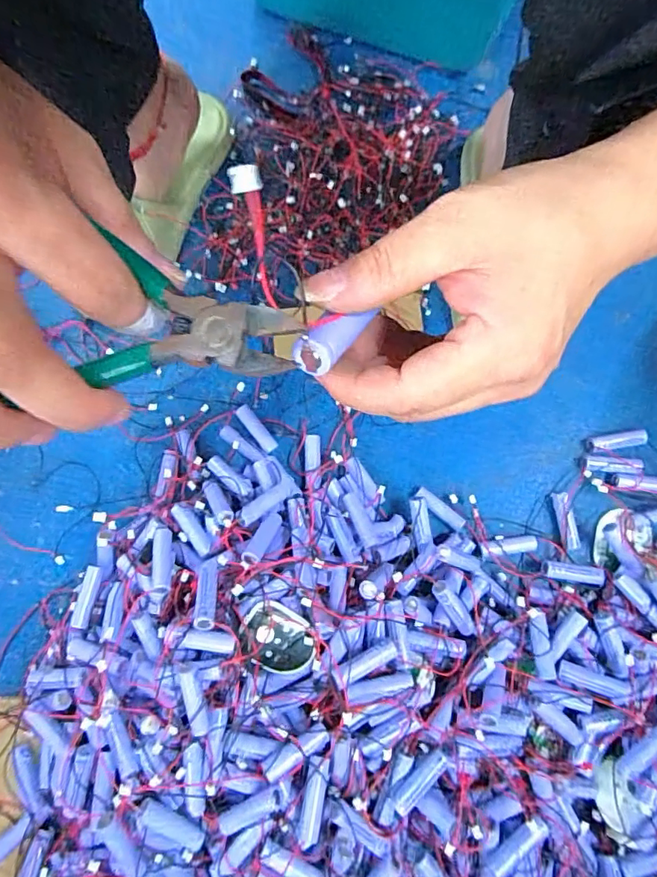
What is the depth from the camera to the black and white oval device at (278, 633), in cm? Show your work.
Opposite edges: (239, 637), (315, 638)
Physical span across the line of sight ≈ 5.6 cm
Span in pixels = √((315 - 239)² + (638 - 637)²) = 76 px
Focal length ≈ 520 px
Distance = focal length × physical span / span in pixels = 520 × 5.6 / 76 = 38.3 cm
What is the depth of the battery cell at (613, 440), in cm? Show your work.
Opposite edges: (585, 446), (648, 436)
Physical span across the line of sight ≈ 5.9 cm
Span in pixels = √((648 - 585)² + (446 - 436)²) = 64 px
Distance = focal length × physical span / span in pixels = 520 × 5.9 / 64 = 47.9 cm
